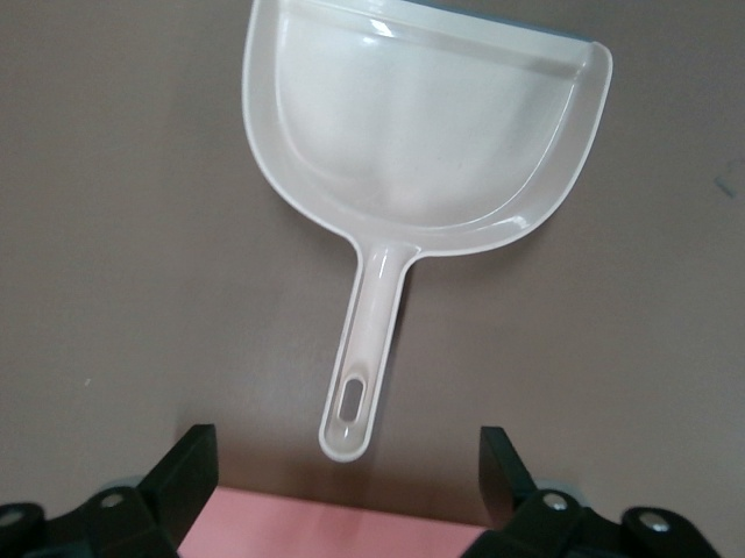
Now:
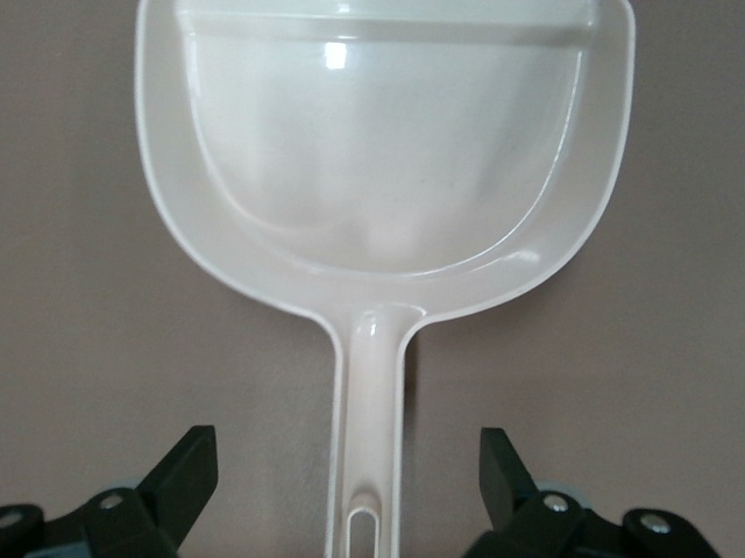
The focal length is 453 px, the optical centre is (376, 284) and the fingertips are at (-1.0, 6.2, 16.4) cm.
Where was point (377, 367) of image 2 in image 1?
[383, 283]
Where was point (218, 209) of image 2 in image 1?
[283, 150]
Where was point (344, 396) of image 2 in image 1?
[358, 298]
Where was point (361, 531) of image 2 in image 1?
[352, 393]
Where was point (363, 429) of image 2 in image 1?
[366, 324]
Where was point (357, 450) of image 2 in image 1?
[359, 338]
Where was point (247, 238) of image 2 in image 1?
[300, 177]
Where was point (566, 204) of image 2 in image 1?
[541, 193]
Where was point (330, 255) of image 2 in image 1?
[359, 202]
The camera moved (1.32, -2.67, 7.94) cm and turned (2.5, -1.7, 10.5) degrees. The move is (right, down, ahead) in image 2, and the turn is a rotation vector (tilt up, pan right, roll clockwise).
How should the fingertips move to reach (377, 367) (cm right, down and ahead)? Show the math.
Same point in image 1: (383, 283)
Lens distortion: small
Corrected for the turn = (383, 283) rotated by (-2.5, 1.7, -10.5) degrees = (398, 300)
Shift in y = 300 − 367 = -67 px
Pixels from centre = 300 − 284 = 16 px
Depth = (focal length × move down − pixels from centre × move ahead) / shift = (453 × (-2.67) − 16 × 7.94) / (-67) = (-1209.51 − 127.04) / (-67) = -1336.55 / (-67) = 19.9 cm
Right of the camera = (x − centre x) × depth / focal length = (377 − 376) × 19.9 / 453 = 0.0 cm
Down from the camera = (y − centre y) × depth / focal length = (367 − 284) × 19.9 / 453 = 3.6 cm
Offset = (right, down, depth) − fingertips = (0.0, 3.6, 19.9) − (-1.0, 6.2, 16.4) = (1.0, -2.6, 3.5) cm
Between the fingers? no
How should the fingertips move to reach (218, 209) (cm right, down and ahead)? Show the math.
Same point in image 1: (283, 150)
Lens distortion: small
Corrected for the turn = (283, 150) rotated by (-2.5, 1.7, -10.5) degrees = (277, 189)
Shift in x = 277 − 218 = 59 px
Pixels from centre = 277 − 376 = -99 px
Depth = (focal length × move right − pixels from centre × move ahead) / shift = (453 × 1.32 − (-99) × 7.94) / 59 = (597.96 − (-786.06)) / 59 = 1384.02 / 59 = 23.5 cm
Right of the camera = (x − centre x) × depth / focal length = (218 − 376) × 23.5 / 453 = -8.2 cm
Down from the camera = (y − centre y) × depth / focal length = (209 − 284) × 23.5 / 453 = -3.9 cm
Offset = (right, down, depth) − fingertips = (-8.2, -3.9, 23.5) − (-1.0, 6.2, 16.4) = (-7.2, -10.1, 7.1) cm
Between the fingers? no
